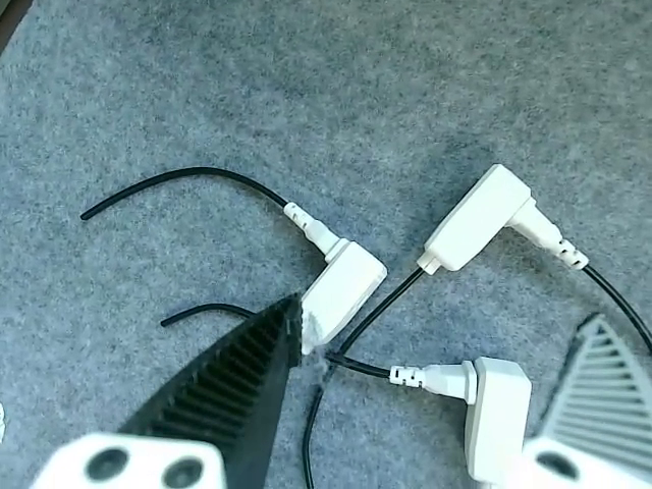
Prompt: Depth of point column 493, row 39 from the viewer? Use cm.
Response: 22.9

Prompt: please estimate depth for point column 522, row 304
Use cm.
Response: 22.3

Prompt: Please compare point column 130, row 258 and point column 609, row 225 and say which is nearer to the camera.
Response: point column 609, row 225

Prompt: I need the actual distance from point column 522, row 304 to point column 493, row 39, not the on-screen one. Use cm.
Response: 13.1

Prompt: what depth is point column 241, row 134 at
Use cm.
Response: 24.7

Prompt: Point column 31, row 248 is how far from the camera? Use cm.
Response: 26.6

Prompt: How much distance separates the camera from point column 220, row 122? Use cm.
Response: 24.9

